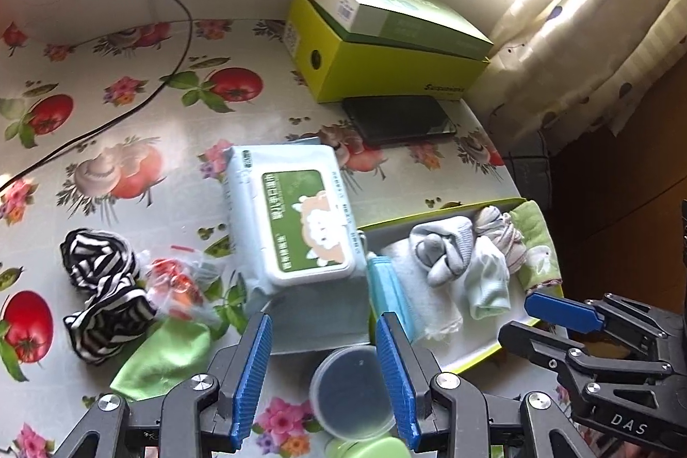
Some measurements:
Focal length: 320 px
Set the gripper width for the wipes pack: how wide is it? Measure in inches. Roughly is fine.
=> 4 inches
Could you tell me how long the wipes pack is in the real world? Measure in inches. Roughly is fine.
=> 7 inches
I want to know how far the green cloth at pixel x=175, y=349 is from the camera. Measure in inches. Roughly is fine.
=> 8 inches
